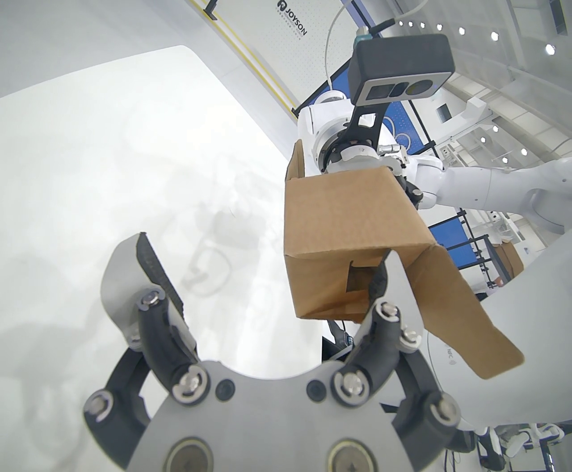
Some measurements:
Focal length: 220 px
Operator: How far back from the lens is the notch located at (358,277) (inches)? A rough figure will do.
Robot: 6
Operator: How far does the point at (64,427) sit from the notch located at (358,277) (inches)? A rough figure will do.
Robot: 10
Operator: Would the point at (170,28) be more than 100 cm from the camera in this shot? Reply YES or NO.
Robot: YES
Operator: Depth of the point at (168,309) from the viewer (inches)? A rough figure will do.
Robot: 3
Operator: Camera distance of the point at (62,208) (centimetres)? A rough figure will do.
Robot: 21
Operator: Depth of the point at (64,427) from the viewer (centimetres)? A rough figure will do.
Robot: 15
